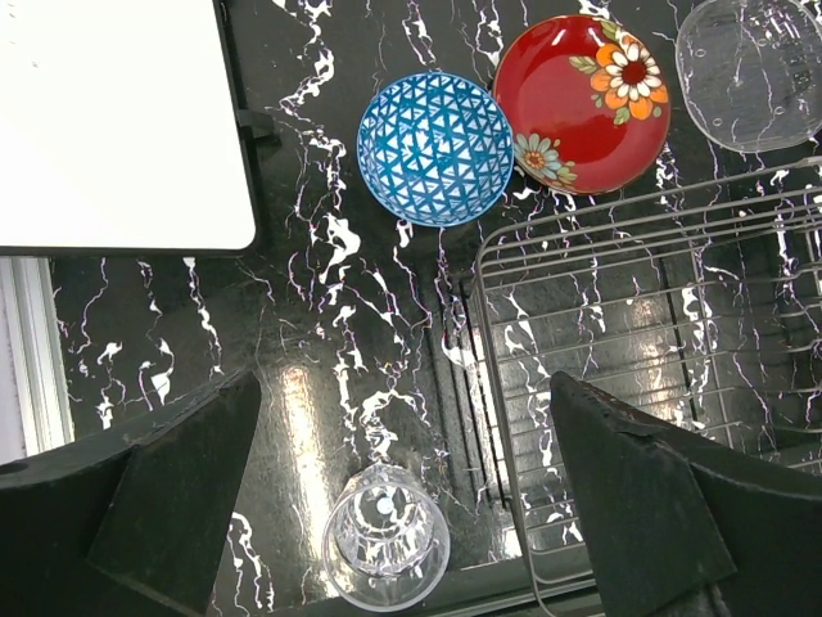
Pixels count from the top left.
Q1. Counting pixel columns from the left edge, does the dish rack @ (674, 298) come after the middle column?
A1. Yes

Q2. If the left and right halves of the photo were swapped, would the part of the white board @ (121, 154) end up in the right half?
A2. Yes

